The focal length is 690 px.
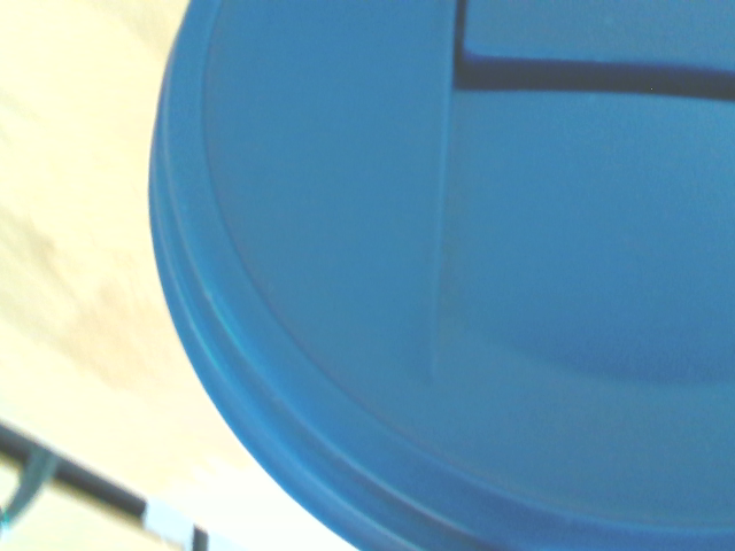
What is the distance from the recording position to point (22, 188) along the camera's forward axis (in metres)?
0.339

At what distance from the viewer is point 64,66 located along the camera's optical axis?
0.323m

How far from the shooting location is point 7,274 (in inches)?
13.88

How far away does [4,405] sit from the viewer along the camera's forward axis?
0.385 meters

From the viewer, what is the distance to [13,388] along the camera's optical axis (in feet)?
1.243

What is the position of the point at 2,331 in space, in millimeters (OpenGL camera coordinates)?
(-190, -32, -364)

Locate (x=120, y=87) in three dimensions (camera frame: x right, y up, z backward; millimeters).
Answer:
(-117, 85, -330)

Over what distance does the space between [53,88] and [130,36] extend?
4.4 cm

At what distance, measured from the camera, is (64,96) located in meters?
0.328

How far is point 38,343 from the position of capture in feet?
1.212

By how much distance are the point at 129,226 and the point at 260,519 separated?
20.1cm

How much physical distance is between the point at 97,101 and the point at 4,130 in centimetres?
4.5

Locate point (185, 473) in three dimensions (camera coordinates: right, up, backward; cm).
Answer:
(-10.9, -12.1, -41.5)

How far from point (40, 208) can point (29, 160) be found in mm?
24

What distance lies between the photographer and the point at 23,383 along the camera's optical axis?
37.9cm

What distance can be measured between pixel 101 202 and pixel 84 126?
37mm

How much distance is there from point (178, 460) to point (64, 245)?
0.144 m

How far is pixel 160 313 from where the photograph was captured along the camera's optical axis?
371 millimetres
